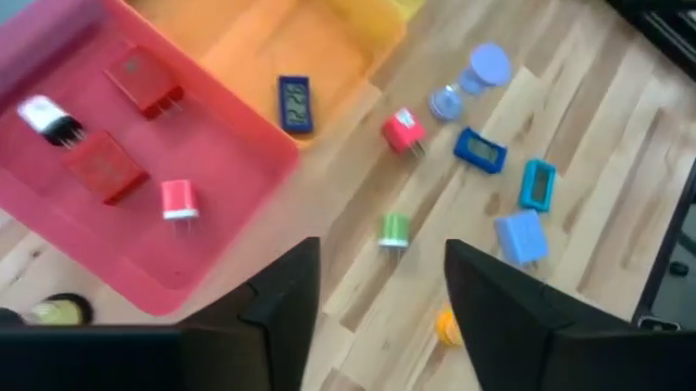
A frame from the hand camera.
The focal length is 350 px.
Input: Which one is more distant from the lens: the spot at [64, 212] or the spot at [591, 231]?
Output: spot at [591, 231]
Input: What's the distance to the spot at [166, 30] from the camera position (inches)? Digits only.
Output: 14.8
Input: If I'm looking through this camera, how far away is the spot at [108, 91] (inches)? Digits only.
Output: 13.8
